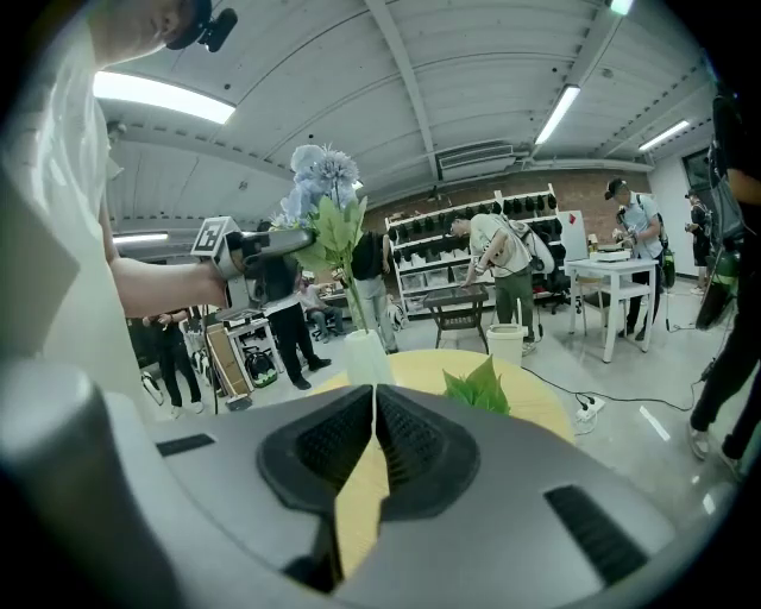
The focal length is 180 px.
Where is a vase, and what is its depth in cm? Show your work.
Position in the image: (369, 366)
Edges: (346, 359), (387, 356)
Span in the image = sqrt((387 - 346)**2 + (359 - 356)**2) = 41 px
Actual span ~ 5.7 cm
Depth = focal length * actual span / span in the image = 180 * 5.7 / 41 = 25.0 cm
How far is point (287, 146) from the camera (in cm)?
174.7
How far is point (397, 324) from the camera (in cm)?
302.0
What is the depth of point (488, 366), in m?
0.245
